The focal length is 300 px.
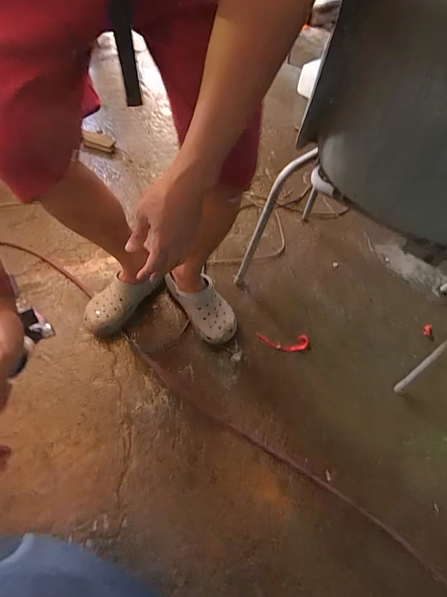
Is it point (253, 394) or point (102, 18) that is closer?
point (102, 18)

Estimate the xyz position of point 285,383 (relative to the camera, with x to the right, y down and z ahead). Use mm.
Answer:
(168, 229, 817)

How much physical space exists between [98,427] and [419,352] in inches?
33.83

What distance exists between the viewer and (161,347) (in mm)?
841

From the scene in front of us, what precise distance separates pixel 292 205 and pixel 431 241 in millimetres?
625

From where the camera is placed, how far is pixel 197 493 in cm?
67.7

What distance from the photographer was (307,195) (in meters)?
1.19

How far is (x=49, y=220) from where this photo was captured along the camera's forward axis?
3.523ft

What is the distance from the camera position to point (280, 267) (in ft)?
3.37

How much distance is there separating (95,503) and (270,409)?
43.9 centimetres

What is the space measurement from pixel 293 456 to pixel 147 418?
360mm

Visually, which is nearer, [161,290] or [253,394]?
[253,394]

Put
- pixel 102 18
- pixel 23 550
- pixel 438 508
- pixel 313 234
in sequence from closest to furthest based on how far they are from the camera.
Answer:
pixel 102 18
pixel 23 550
pixel 438 508
pixel 313 234

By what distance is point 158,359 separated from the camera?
0.82 meters

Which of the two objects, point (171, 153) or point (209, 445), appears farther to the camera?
point (171, 153)

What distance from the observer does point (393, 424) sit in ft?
2.65

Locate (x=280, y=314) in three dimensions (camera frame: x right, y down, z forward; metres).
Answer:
(0.176, 0.050, 0.940)

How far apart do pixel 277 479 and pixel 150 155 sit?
51.86 inches

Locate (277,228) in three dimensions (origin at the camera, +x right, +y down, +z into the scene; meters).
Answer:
(0.193, -0.250, 1.088)

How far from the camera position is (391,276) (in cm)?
102.7

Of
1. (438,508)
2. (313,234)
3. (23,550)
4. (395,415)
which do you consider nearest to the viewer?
(23,550)

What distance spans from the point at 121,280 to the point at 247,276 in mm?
391

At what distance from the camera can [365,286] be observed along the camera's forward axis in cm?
102.0
